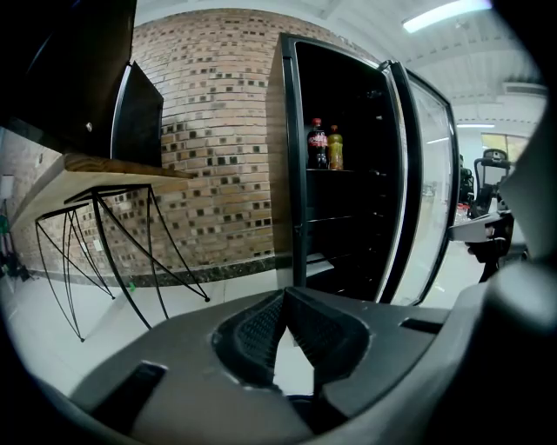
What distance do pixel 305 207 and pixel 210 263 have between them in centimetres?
86.8

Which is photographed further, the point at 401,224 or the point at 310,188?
the point at 310,188

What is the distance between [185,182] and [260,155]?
49.4 cm

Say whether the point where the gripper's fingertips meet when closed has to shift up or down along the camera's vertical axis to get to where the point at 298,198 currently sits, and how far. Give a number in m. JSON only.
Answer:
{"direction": "up", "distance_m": 0.100}

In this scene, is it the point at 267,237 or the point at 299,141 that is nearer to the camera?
the point at 299,141

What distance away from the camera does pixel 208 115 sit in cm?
61.5

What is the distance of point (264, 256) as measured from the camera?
3.128ft

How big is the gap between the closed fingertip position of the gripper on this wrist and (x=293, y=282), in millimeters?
229

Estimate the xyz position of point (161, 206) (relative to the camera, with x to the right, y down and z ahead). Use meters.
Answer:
(-0.756, -0.095, 0.664)

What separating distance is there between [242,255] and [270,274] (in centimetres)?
25.3

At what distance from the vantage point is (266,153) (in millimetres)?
778

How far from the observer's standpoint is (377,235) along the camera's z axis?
41.8cm

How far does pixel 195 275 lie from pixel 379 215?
3.756 feet

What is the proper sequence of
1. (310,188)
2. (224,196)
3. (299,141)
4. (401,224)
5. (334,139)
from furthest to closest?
(224,196)
(310,188)
(334,139)
(401,224)
(299,141)

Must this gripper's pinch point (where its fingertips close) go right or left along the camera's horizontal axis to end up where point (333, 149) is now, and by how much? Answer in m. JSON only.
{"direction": "right", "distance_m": 0.208}

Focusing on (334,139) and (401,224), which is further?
(334,139)

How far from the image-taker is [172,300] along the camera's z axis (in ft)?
2.17

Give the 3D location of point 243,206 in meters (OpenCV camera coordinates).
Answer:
(-0.239, -0.096, 0.821)

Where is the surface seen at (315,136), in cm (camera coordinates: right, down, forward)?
(10.0, -24.4, 32.9)

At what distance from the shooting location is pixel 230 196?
783 millimetres

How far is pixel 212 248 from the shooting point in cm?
82.9

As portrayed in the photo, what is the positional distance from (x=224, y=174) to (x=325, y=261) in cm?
75.0

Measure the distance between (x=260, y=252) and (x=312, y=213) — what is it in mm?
510

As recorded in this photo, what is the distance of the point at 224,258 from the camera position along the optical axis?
34.25 inches

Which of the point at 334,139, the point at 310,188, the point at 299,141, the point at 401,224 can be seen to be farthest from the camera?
the point at 310,188

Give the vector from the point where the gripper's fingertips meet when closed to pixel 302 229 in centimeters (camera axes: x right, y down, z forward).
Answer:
(3.9, -3.5, 16.9)

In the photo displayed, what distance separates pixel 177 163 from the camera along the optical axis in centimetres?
63.8
